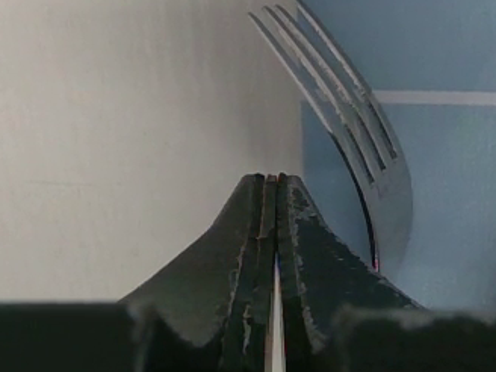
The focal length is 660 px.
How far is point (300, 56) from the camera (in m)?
0.147
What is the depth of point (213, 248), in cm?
9.8
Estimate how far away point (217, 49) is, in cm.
15.4
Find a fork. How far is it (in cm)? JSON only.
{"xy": [339, 96], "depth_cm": 14.6}
